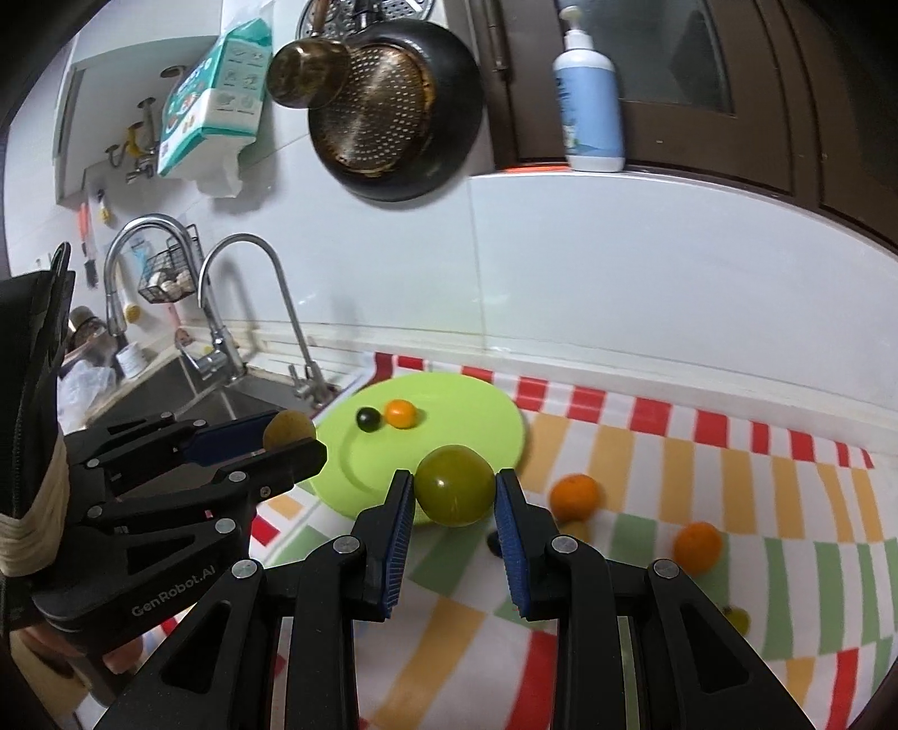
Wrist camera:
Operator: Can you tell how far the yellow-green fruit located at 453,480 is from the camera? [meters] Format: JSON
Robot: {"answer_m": 0.106}
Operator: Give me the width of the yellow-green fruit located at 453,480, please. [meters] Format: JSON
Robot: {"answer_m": 0.027}
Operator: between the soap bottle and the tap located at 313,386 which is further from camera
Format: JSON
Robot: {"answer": "tap"}
